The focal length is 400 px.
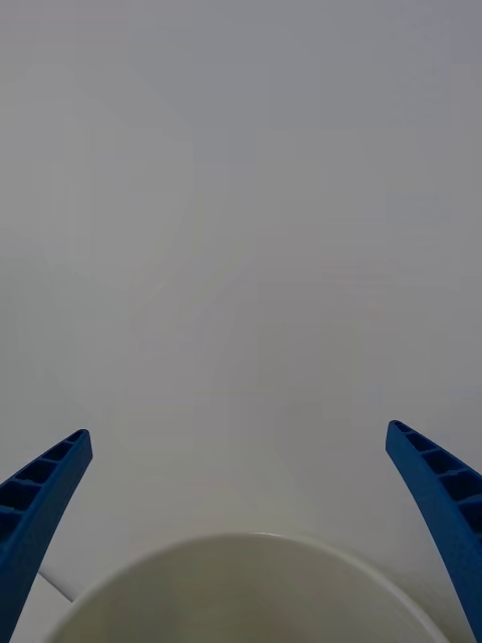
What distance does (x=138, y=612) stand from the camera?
238 mm

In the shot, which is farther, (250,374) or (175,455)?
(175,455)

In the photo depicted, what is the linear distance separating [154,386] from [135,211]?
144 mm

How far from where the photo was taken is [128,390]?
0.344 metres

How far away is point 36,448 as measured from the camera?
18.65 inches

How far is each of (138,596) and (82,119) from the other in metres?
0.376

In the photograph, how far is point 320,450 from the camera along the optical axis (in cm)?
23.9

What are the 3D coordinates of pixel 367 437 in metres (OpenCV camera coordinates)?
(0.072, 0.065, 0.222)

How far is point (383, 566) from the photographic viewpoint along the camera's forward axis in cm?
22.3

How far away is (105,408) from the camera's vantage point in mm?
372

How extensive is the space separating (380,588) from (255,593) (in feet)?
0.284

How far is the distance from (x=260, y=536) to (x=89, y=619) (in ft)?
0.350

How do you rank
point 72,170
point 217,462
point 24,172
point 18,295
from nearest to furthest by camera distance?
point 217,462 → point 72,170 → point 24,172 → point 18,295

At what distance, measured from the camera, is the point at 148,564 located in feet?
0.795

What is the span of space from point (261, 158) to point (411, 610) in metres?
0.268

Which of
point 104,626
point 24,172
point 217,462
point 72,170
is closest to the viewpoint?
point 104,626

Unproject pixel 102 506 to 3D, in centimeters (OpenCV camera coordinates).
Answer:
(-14.1, 19.1, 40.4)

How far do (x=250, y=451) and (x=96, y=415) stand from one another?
18.7cm

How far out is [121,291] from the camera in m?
0.339

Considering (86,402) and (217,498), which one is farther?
(86,402)

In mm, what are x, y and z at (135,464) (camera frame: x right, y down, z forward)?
(-94, 129, 354)

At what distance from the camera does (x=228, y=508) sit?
0.290 meters

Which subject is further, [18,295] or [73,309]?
[18,295]
